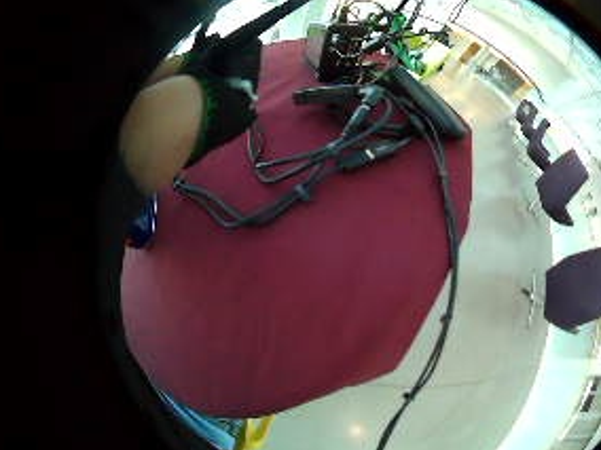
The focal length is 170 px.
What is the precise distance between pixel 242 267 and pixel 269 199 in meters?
0.061

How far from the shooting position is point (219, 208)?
0.162 m

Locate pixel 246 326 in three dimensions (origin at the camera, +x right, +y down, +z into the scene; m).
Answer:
(-0.052, 0.080, 0.128)

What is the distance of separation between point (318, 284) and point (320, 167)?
98 millimetres

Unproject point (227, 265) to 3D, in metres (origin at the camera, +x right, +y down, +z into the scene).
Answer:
(-0.066, 0.033, 0.146)

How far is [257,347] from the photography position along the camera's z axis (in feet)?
0.398

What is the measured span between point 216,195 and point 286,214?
0.264 ft

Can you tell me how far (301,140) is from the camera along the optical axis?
0.171 meters

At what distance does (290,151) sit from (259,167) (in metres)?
0.036

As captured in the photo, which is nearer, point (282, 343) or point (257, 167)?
point (282, 343)

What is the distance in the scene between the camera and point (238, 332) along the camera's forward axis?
0.127m

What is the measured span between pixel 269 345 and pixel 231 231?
0.100 metres

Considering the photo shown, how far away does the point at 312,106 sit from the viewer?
0.613 feet

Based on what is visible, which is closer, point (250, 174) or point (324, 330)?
point (324, 330)

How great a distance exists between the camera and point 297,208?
0.150 metres

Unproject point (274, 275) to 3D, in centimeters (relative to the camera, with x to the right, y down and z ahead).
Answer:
(-2.3, 3.9, 13.6)

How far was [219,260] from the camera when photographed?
14.9cm

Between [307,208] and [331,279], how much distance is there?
6.2 centimetres

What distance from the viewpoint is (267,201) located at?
155 mm

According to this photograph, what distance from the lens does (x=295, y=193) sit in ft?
0.481
